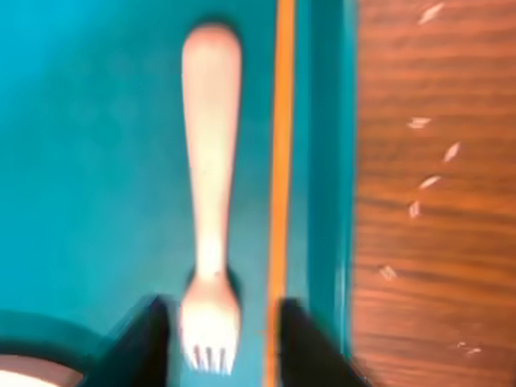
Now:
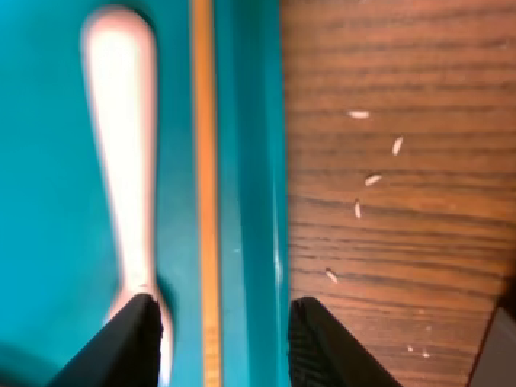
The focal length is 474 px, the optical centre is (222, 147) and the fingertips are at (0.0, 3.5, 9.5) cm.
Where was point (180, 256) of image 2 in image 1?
[251, 249]
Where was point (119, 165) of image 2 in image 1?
[203, 163]
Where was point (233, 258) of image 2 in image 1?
[299, 253]
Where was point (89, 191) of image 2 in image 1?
[171, 189]
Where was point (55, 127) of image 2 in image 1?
[148, 129]
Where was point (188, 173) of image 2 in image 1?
[264, 172]
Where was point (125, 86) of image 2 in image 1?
[215, 93]
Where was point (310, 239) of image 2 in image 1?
[369, 236]
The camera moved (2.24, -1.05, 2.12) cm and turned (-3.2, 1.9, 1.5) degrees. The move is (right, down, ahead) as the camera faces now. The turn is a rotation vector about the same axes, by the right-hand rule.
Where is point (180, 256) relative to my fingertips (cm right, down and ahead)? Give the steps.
Match in image 1: (251, 249)
Lens distortion: small
Corrected for the turn = (251, 249) rotated by (3.2, -1.9, -1.5) degrees = (237, 221)
Parallax in x = 237 - 180 = 57 px
Pixels from centre = 237 - 222 = 15 px
Depth = (focal length * move right - pixels from centre * move ahead) / parallax = (474 * 2.24 - 15 * 2.12) / 57 = (1061.76 - 31.8) / 57 = 1029.96 / 57 = 18.1 cm
Right of the camera = (x - centre x) * depth / focal length = (180 - 222) * 18.1 / 474 = -1.6 cm
Down from the camera = (y - centre y) * depth / focal length = (256 - 147) * 18.1 / 474 = 4.2 cm
Offset = (right, down, depth) - fingertips = (-1.6, 4.2, 18.1) - (0.0, 3.5, 9.5) = (-1.6, 0.7, 8.6) cm
Between the fingers? no
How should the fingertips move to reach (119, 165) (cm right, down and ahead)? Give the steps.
Match in image 1: (203, 163)
Lens distortion: small
Corrected for the turn = (203, 163) rotated by (3.2, -1.9, -1.5) degrees = (187, 137)
Parallax in x = 187 - 119 = 68 px
Pixels from centre = 187 - 222 = -35 px
Depth = (focal length * move right - pixels from centre * move ahead) / parallax = (474 * 2.24 - (-35) * 2.12) / 68 = (1061.76 - (-74.2)) / 68 = 1135.96 / 68 = 16.7 cm
Right of the camera = (x - centre x) * depth / focal length = (119 - 222) * 16.7 / 474 = -3.6 cm
Down from the camera = (y - centre y) * depth / focal length = (165 - 147) * 16.7 / 474 = 0.6 cm
Offset = (right, down, depth) - fingertips = (-3.6, 0.6, 16.7) - (0.0, 3.5, 9.5) = (-3.6, -2.9, 7.2) cm
Between the fingers? no
